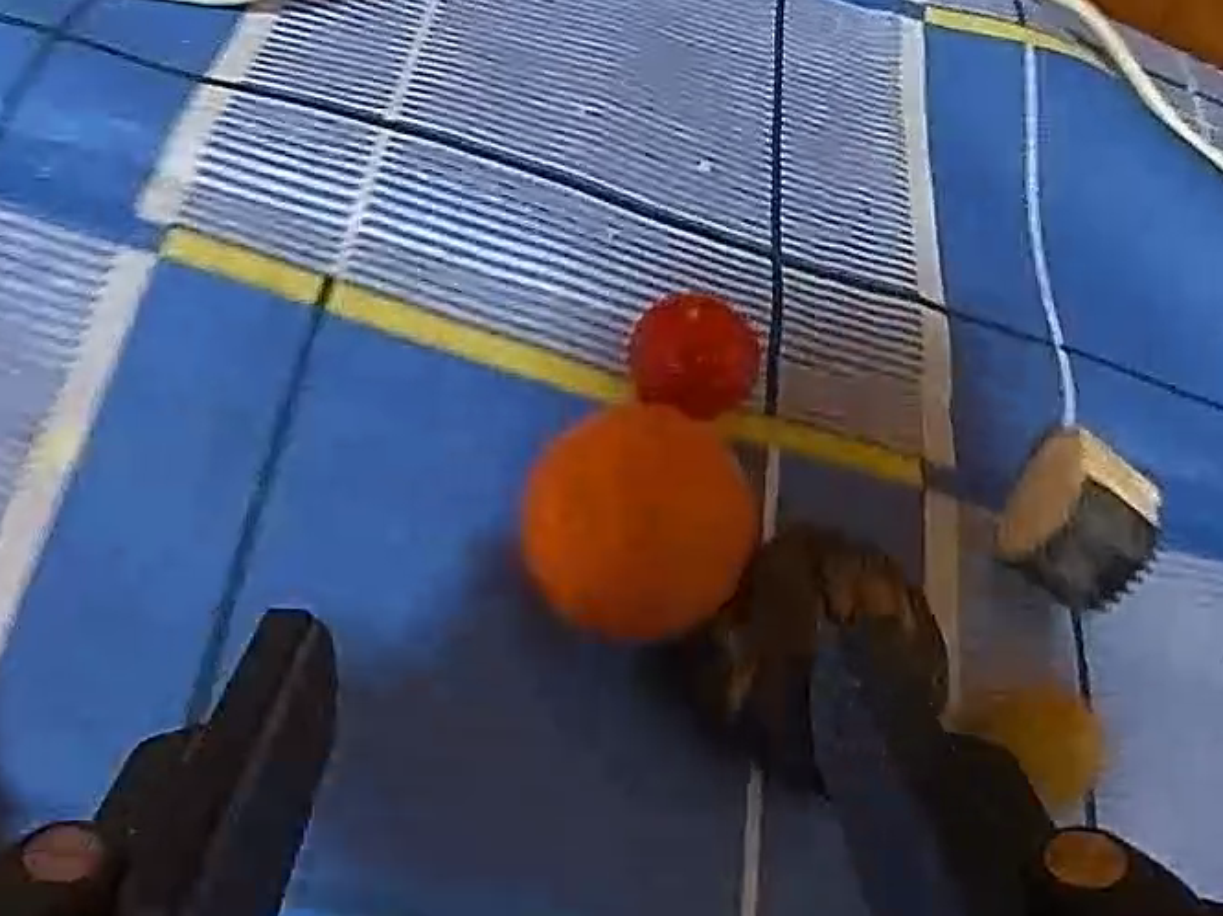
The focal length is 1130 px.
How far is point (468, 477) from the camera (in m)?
0.20
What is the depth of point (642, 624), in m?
0.18
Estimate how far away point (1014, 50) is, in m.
0.31
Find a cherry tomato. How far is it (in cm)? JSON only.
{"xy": [696, 354], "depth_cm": 21.1}
